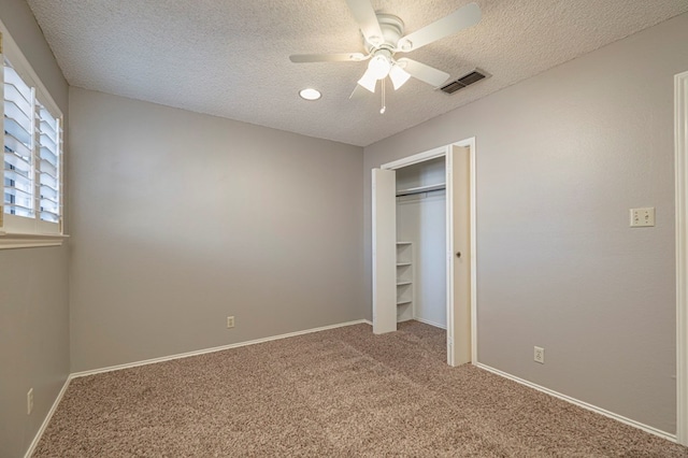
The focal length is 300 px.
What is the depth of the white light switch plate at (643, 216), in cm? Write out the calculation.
Endpoints: (629, 217), (655, 217)
Physical span: about 15.7 cm
Span in pixels = 655 - 629 = 26 px
Depth = focal length * physical span / span in pixels = 300 * 15.7 / 26 = 181.2 cm
